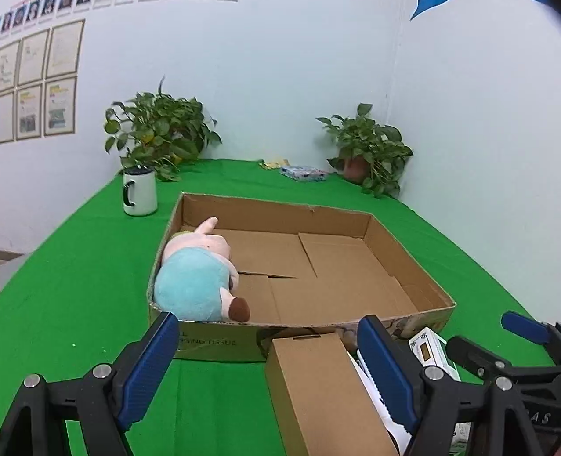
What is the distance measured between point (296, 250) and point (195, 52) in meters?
1.001

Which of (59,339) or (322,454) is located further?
(59,339)

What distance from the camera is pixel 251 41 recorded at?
97.4 cm

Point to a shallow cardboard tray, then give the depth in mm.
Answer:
[393,256], 506 mm

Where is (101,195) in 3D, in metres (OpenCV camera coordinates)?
(-0.509, -0.099, 0.646)

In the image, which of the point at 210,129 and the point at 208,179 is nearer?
the point at 208,179

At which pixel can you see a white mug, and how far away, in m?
[139,192], 0.544 m

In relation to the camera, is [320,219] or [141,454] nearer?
[141,454]

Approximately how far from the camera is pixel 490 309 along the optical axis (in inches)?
17.88

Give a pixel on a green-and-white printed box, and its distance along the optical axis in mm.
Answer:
(432, 348), 284 mm

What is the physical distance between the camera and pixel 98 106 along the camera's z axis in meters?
0.969

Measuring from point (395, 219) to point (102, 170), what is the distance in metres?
1.308

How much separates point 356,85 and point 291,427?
4.316 ft

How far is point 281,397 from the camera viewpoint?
0.216 metres

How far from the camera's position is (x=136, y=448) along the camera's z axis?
15.6 centimetres

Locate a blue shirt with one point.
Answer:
(195,276)

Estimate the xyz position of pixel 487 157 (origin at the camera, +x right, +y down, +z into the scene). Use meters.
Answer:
(0.661, -0.231, 0.652)

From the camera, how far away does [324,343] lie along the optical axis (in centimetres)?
26.3

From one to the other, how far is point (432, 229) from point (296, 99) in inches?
31.42

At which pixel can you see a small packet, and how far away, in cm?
(303, 172), 108.3 cm

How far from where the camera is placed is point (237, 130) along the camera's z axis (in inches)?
45.29

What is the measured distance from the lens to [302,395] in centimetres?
20.1

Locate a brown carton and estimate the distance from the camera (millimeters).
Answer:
[322,403], 195 millimeters
